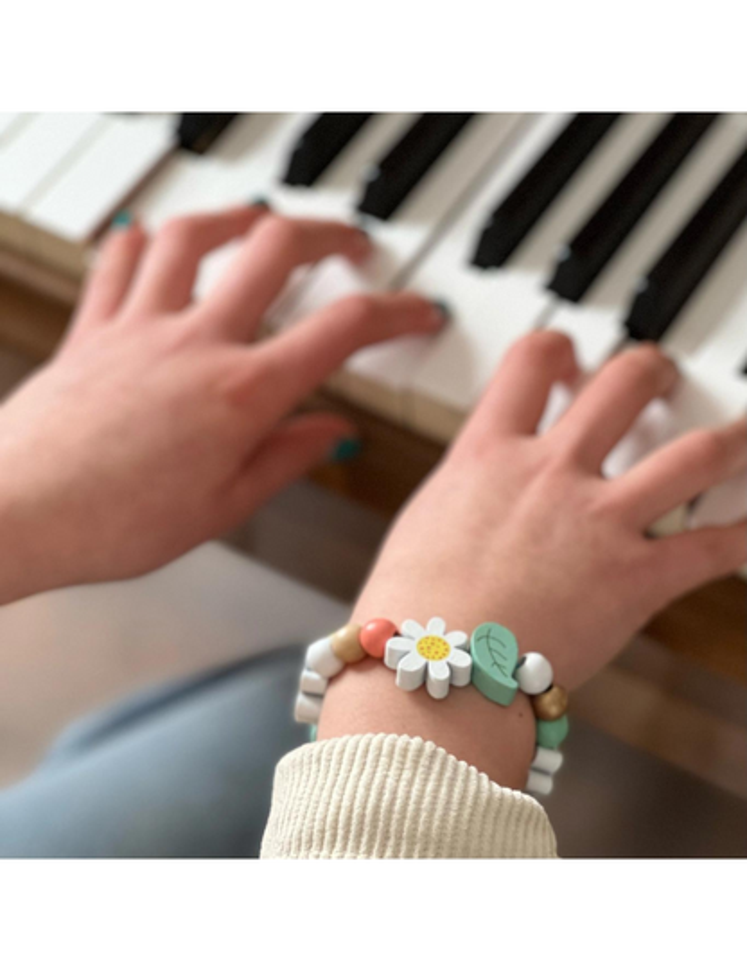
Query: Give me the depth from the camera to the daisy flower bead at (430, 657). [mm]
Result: About 446 mm.
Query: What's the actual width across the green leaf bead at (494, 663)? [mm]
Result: About 12 mm.
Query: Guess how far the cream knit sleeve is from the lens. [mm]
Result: About 410 mm.
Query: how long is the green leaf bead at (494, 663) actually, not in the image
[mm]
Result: About 22 mm.
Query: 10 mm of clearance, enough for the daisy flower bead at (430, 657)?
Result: No.
